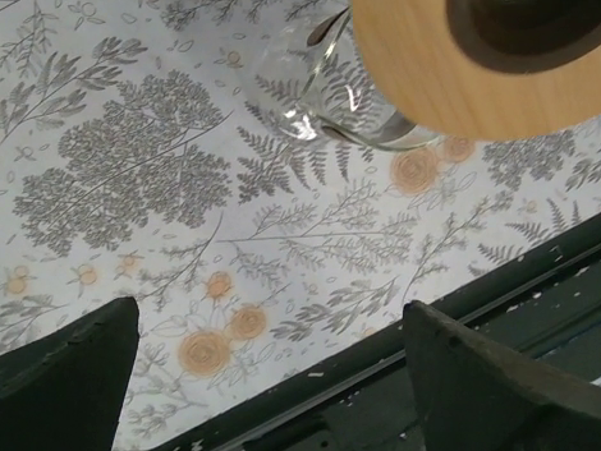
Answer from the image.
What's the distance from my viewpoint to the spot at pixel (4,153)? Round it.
31 cm
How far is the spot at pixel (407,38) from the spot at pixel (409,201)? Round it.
24 cm
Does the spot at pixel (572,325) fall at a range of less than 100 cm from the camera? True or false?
true
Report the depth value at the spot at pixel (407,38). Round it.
16 cm
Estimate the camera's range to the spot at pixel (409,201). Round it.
40 cm
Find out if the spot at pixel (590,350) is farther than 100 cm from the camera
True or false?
false
